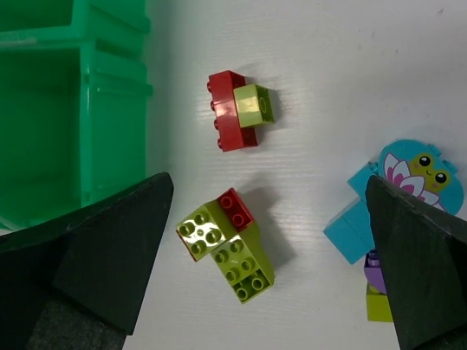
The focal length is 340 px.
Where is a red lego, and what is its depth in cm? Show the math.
Location: (235, 137)
Endpoints: (224, 71), (238, 148)
Apparent span = √((238 - 224)² + (148 - 71)²) = 78 px
Physical span ≈ 6.3 cm
Distance = focal length · physical span / apparent span = 340 · 6.3 / 78 = 27.5 cm
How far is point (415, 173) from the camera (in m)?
0.231
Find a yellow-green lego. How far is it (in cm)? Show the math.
Location: (206, 229)
Endpoints: (184, 243), (226, 215)
Apparent span = √((226 - 184)² + (243 - 215)²) = 50 px
Physical span ≈ 3.7 cm
Distance = focal length · physical span / apparent span = 340 · 3.7 / 50 = 25.2 cm
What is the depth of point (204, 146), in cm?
31.3
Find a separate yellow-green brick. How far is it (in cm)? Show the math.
Location: (378, 301)
Endpoints: (377, 289), (380, 320)
Apparent span = √((380 - 377)² + (320 - 289)²) = 31 px
Physical span ≈ 2.1 cm
Distance = focal length · physical span / apparent span = 340 · 2.1 / 31 = 23.0 cm
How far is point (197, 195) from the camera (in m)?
0.316
